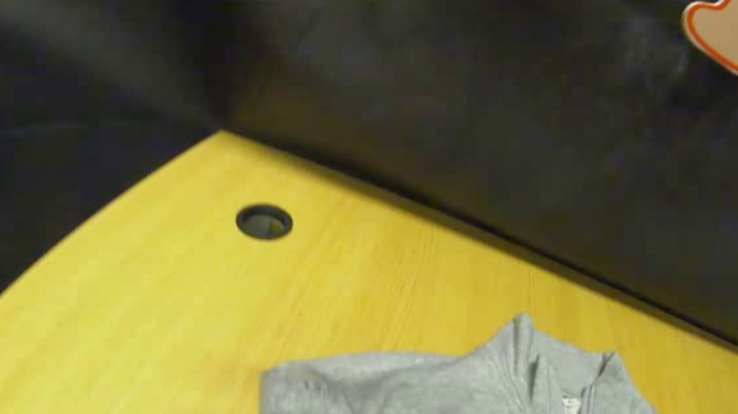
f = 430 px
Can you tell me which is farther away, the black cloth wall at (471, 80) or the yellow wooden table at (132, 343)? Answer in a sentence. I'd go with the black cloth wall.
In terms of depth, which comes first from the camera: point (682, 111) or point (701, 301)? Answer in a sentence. Point (682, 111) sits closer.
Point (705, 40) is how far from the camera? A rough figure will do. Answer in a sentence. It's 22 cm away.
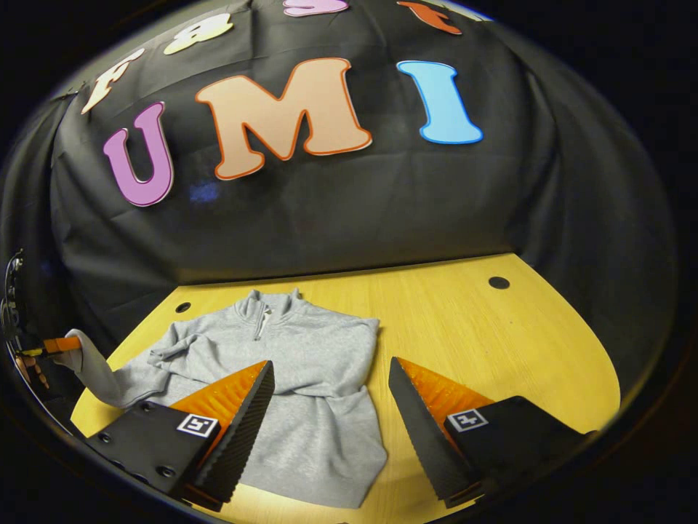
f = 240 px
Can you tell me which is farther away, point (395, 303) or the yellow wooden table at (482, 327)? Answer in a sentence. I'd go with point (395, 303).
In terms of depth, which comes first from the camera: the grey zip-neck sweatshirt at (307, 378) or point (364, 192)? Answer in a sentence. The grey zip-neck sweatshirt at (307, 378) sits closer.
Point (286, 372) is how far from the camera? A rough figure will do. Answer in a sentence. It's 31 cm away.
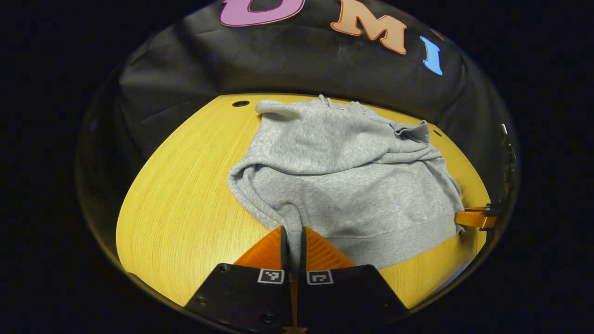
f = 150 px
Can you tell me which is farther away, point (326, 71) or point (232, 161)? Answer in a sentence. I'd go with point (326, 71).
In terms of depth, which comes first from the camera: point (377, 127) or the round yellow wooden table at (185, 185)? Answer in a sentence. The round yellow wooden table at (185, 185) sits closer.
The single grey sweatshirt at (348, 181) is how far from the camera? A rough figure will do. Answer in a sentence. It's 19 cm away.
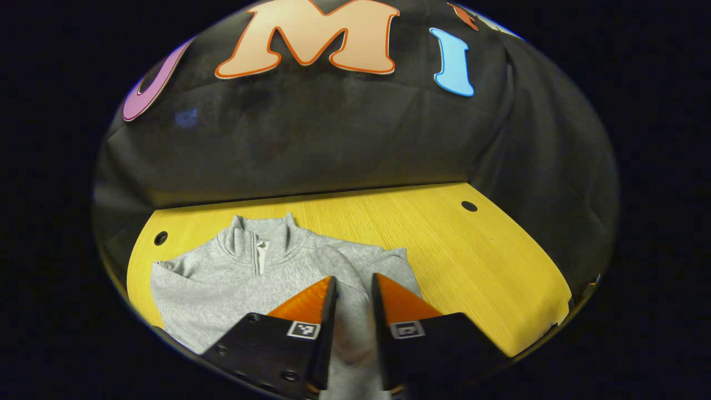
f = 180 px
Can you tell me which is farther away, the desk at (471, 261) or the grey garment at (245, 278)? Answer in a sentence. I'd go with the desk.
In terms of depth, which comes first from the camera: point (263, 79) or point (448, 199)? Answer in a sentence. Point (263, 79) sits closer.
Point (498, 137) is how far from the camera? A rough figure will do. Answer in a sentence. It's 43 cm away.
